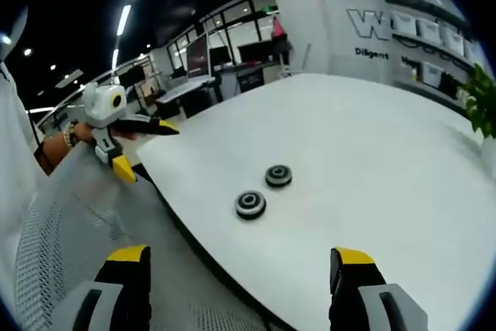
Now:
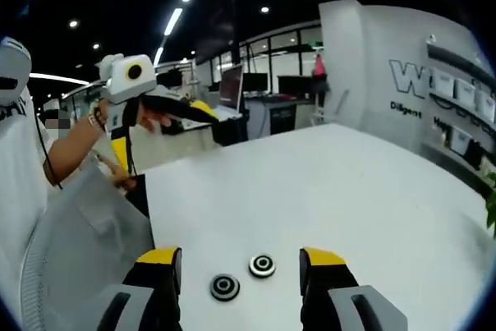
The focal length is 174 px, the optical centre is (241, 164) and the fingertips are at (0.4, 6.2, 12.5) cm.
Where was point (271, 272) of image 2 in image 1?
[288, 179]
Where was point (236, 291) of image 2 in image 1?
[262, 204]
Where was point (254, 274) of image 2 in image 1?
[272, 185]
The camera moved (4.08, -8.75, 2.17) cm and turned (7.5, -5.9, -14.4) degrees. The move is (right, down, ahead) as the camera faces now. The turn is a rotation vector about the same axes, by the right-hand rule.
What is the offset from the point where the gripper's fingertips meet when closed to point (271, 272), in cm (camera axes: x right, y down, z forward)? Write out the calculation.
Match in image 1: (288, 179)
Lens distortion: too large to triangulate
Depth ≈ 22.1 cm
Right of the camera ≈ 4.5 cm
Down from the camera ≈ 16.1 cm
Offset = (right, down, depth) - fingertips = (4.5, 16.1, 22.1) - (0.4, 6.2, 12.5) = (4.1, 9.9, 9.6) cm
Is that point where the fingertips would close? no
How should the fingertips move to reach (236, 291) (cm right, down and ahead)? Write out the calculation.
Match in image 1: (262, 204)
Lens distortion: too large to triangulate
Depth ≈ 19.5 cm
Right of the camera ≈ -0.7 cm
Down from the camera ≈ 17.8 cm
Offset = (right, down, depth) - fingertips = (-0.7, 17.8, 19.5) - (0.4, 6.2, 12.5) = (-1.1, 11.6, 7.0) cm
Is that point where the fingertips would close? no
